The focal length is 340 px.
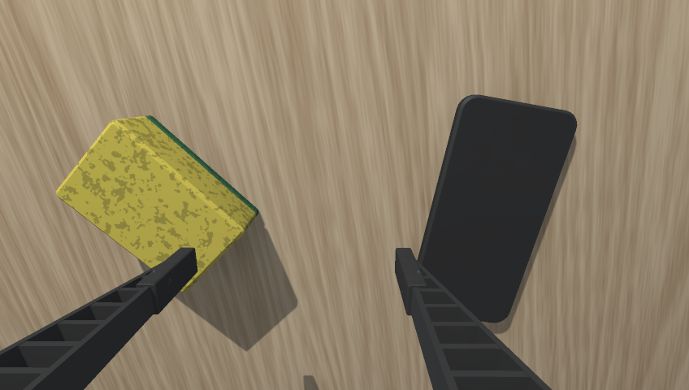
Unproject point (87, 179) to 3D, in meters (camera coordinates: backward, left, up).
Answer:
(-0.185, 0.139, 0.008)

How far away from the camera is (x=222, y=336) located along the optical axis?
259 millimetres

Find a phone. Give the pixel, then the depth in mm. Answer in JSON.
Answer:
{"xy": [493, 199], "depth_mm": 218}

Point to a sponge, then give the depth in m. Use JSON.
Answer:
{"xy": [156, 195], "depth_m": 0.188}

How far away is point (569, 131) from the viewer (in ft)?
0.67

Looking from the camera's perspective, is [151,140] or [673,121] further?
[673,121]

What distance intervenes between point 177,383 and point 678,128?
395 millimetres

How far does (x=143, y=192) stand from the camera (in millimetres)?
187

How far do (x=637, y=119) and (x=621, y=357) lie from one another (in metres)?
0.18

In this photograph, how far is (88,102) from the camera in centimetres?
20.9

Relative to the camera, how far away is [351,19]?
0.20 meters

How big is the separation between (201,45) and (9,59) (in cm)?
11.5

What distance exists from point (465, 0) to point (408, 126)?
0.07m

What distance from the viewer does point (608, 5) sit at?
0.19 metres

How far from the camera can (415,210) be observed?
22.9cm

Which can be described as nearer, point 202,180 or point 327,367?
point 202,180

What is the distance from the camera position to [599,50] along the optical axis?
200 millimetres

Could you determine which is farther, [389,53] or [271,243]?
[271,243]

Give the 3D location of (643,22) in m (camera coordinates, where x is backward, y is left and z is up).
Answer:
(-0.196, -0.171, 0.099)
